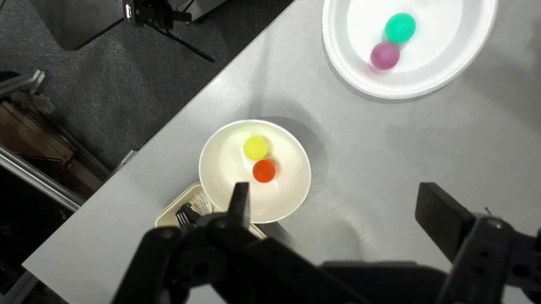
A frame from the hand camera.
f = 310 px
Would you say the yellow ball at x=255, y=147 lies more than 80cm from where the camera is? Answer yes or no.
No
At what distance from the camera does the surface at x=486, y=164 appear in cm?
50.1
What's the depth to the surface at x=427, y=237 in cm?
56.1
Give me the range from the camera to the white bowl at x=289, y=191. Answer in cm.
51.9
